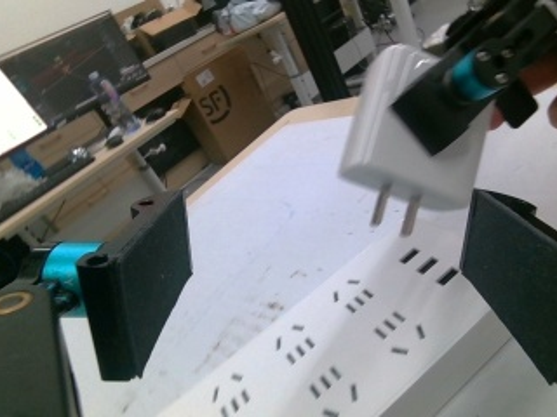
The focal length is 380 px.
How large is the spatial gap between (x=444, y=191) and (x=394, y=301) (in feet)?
0.286

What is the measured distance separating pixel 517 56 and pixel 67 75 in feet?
5.964

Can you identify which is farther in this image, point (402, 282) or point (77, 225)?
point (77, 225)

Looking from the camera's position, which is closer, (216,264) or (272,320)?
(272,320)

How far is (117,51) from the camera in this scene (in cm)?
166.6

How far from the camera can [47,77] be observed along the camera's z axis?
5.082 feet

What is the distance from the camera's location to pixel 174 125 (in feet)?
8.643

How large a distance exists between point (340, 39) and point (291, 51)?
0.326 metres

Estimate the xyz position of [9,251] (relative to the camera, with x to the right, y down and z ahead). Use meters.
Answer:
(-1.638, 0.260, 2.350)

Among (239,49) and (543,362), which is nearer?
(543,362)

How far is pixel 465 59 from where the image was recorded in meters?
0.118

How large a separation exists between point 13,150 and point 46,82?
0.313 m

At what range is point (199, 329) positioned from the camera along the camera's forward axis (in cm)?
30.1

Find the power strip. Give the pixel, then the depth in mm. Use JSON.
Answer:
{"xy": [359, 346], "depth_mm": 185}

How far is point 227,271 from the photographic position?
350 mm

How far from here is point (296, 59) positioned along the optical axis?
224.0cm

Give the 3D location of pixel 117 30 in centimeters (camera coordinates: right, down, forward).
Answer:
(-69.6, -77.3, 165.4)

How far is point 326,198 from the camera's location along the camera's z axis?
37.4cm
